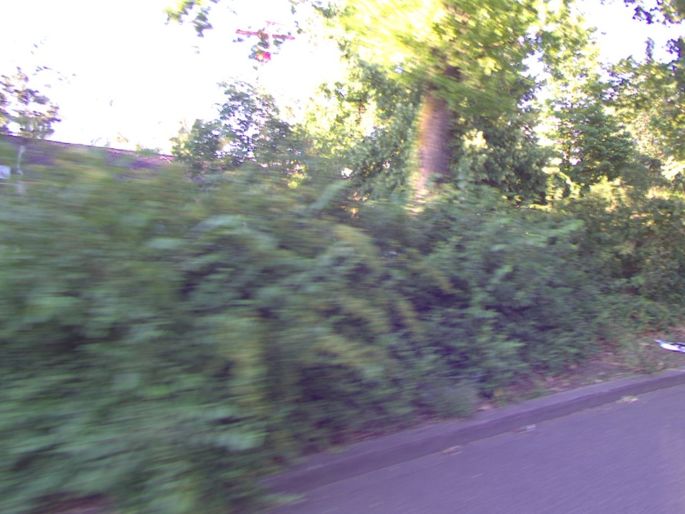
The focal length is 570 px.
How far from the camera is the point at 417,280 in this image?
17.2 feet

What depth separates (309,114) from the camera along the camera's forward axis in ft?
17.6

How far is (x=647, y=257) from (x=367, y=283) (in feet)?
19.1

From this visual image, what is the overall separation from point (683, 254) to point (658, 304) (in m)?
1.56

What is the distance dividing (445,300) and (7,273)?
141 inches

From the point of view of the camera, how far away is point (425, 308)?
529 cm

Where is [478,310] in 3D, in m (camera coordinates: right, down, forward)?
(1.35, 0.51, 5.64)

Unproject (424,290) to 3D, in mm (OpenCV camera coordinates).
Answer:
(776, 301, 5338)

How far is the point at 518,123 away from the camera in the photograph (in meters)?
22.2

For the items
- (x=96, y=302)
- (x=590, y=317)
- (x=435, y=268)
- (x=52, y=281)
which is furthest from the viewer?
(x=590, y=317)

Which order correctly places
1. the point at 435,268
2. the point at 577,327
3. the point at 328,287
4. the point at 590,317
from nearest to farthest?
the point at 328,287 < the point at 435,268 < the point at 577,327 < the point at 590,317

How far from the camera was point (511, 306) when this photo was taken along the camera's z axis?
5.60m

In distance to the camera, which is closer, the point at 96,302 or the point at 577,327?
the point at 96,302

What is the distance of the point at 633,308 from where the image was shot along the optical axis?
26.0 ft

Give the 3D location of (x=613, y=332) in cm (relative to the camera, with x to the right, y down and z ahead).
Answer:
(327, 88, 688)

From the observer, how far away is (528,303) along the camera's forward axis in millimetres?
6296

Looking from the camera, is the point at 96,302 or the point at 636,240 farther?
the point at 636,240

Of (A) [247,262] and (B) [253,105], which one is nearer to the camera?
(A) [247,262]

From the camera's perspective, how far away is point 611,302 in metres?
7.72

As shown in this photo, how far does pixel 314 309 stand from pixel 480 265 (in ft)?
6.65

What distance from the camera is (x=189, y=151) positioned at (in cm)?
2626

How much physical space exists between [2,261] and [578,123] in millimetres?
30657

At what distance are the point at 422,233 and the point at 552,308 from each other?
1.66 m
